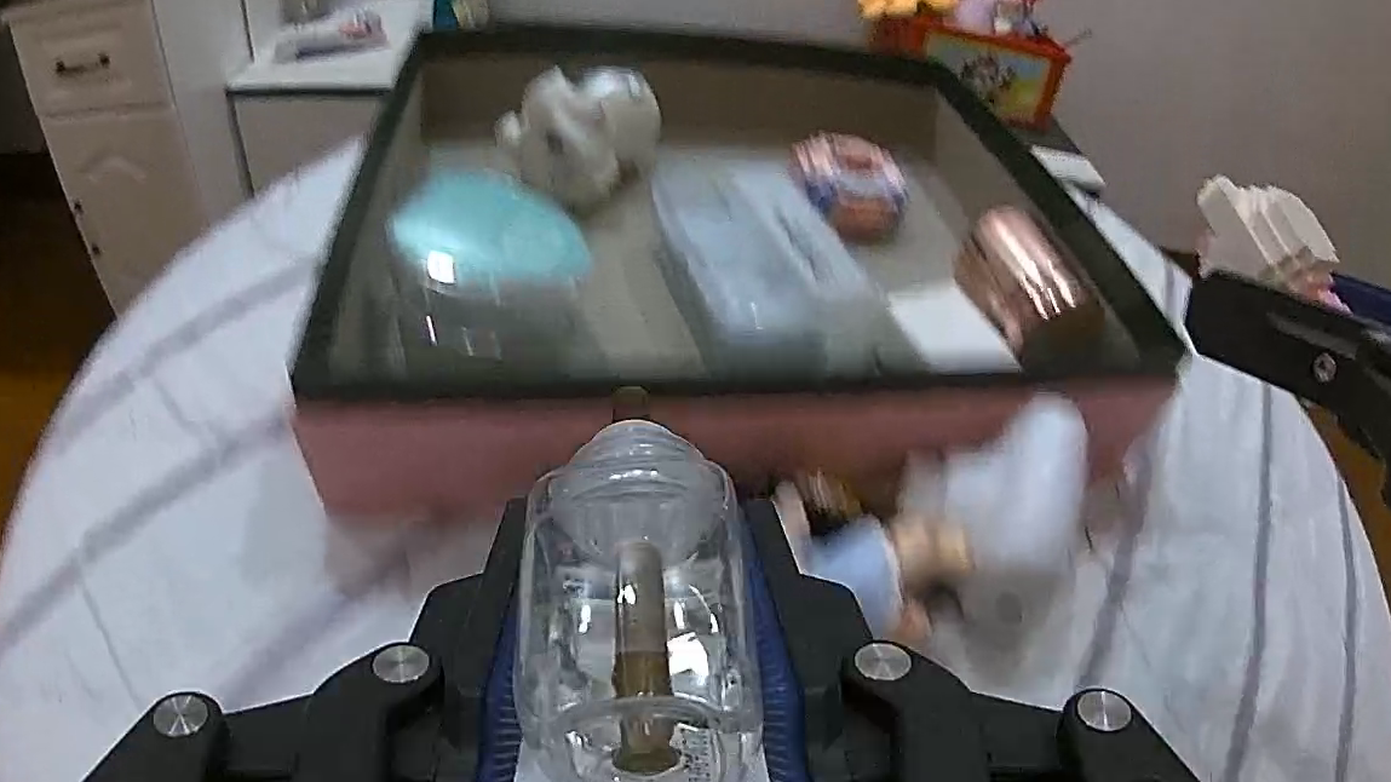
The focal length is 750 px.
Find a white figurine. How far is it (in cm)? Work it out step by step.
Position in the image: (573, 142)
Edges: (541, 75), (620, 178)
Apparent size = √((620 - 541)² + (178 - 75)²) = 130 px
Real size ≈ 5.5 cm
Depth = focal length × real size / apparent size = 750 × 5.5 / 130 = 31.7 cm
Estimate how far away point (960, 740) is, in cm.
6.0
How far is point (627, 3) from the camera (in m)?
1.305
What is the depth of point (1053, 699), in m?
0.173
